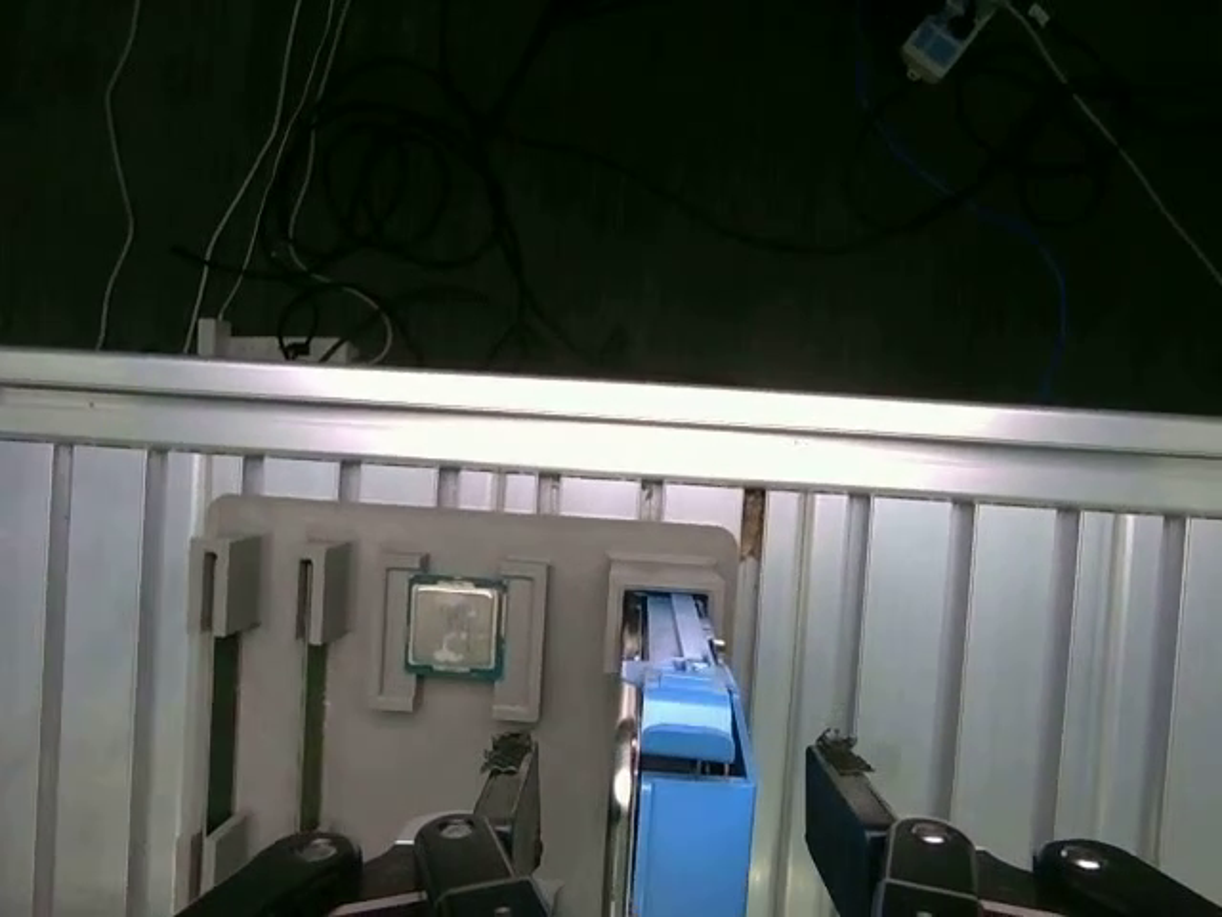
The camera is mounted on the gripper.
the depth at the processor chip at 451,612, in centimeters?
27.8 centimeters.
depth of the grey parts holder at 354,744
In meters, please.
0.293 meters.
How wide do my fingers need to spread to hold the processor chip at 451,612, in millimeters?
34 millimeters.
